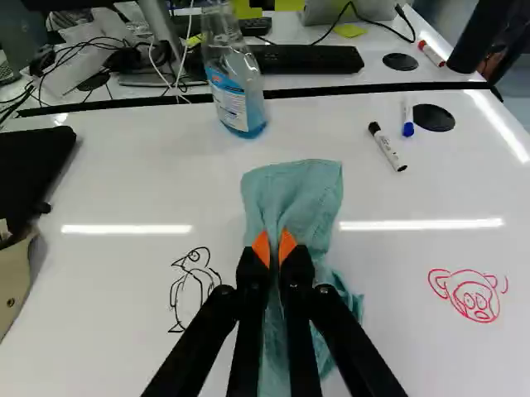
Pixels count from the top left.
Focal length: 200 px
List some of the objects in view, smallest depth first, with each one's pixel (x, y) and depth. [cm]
clear bottle: [233, 73]; 30.4 cm
black marker: [383, 141]; 36.4 cm
blue marker: [407, 109]; 40.6 cm
black keyboard: [271, 59]; 49.0 cm
red marker: [423, 46]; 52.6 cm
yellow sticky note: [350, 31]; 60.4 cm
black keyboard: [260, 26]; 61.6 cm

